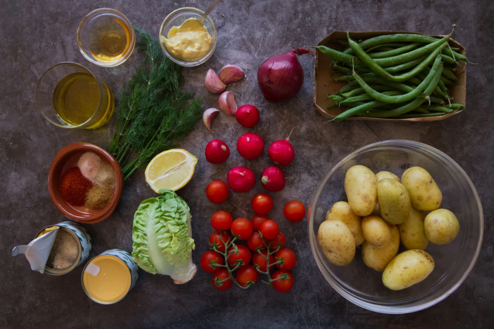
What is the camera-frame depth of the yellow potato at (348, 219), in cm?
59.1
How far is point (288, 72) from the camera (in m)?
0.628
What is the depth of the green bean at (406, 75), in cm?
61.2
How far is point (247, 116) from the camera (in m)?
0.643
